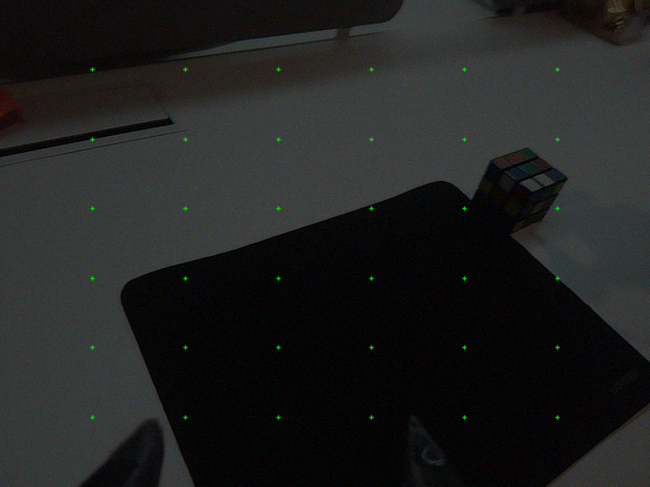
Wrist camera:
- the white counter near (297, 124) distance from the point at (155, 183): 0.190 metres.
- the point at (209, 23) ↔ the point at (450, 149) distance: 0.348 metres.
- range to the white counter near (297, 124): 0.593 metres.
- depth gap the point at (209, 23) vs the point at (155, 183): 0.141 metres.
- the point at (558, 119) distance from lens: 0.684 metres.
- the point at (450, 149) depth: 0.598 metres.
